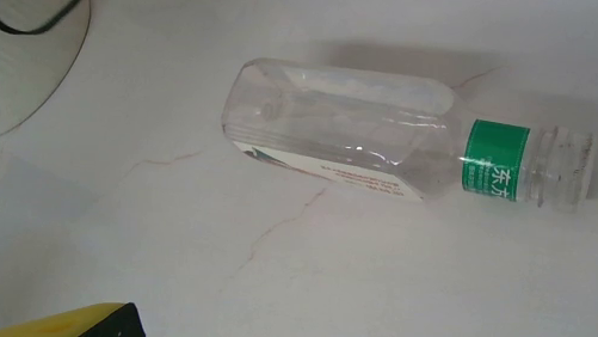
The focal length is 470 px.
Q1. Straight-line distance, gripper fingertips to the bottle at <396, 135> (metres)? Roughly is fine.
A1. 0.16 m

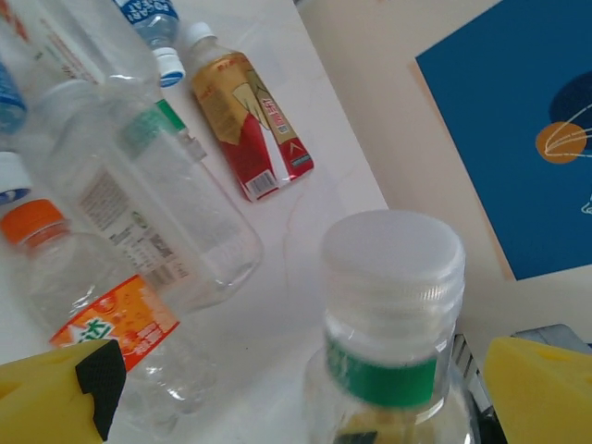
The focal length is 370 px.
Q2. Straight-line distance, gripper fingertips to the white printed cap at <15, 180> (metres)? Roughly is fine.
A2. 0.19 m

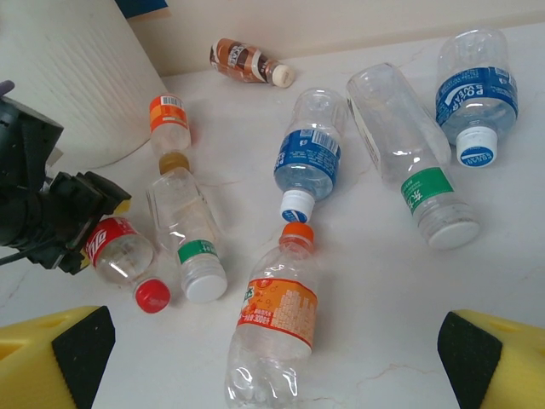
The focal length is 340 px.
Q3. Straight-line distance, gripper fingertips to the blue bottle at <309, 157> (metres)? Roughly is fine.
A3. 0.24 m

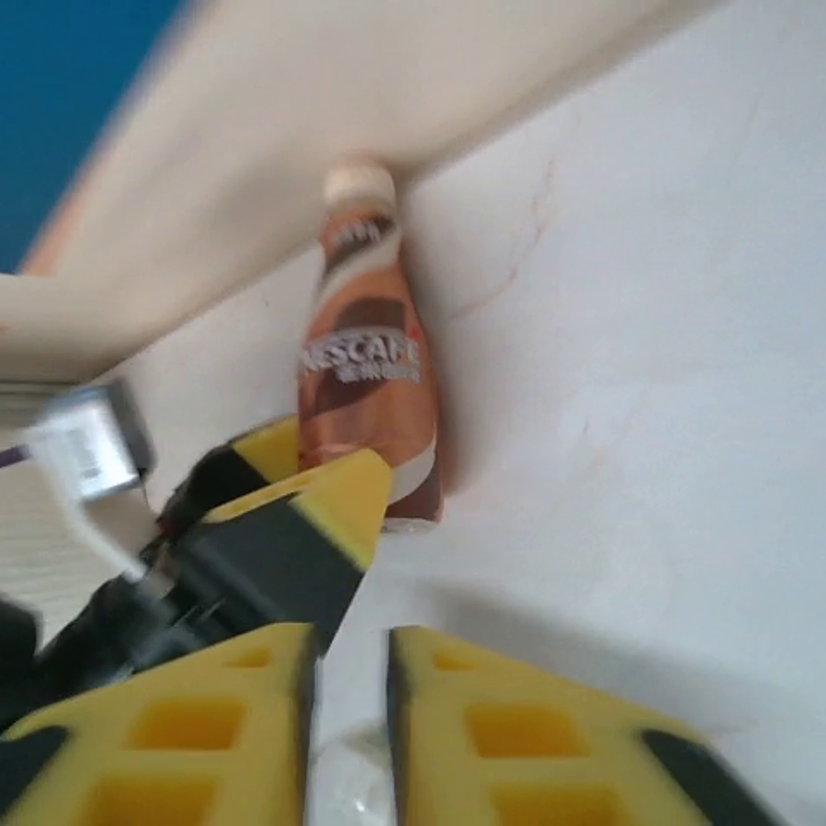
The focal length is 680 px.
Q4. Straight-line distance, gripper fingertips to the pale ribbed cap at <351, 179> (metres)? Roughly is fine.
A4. 0.26 m

